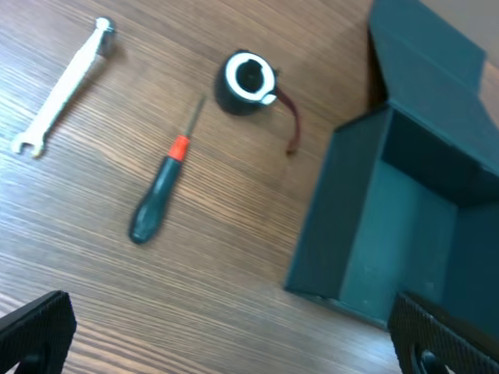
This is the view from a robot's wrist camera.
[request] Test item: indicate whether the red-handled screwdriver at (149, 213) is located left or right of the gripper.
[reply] Left
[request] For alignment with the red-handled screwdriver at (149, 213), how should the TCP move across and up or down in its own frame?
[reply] Left by 6.8 cm and down by 6.7 cm
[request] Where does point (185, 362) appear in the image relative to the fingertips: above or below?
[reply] Below
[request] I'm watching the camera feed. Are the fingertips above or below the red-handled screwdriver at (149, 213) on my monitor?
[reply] Below
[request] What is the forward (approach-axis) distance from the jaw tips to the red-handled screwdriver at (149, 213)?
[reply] 16.5 cm
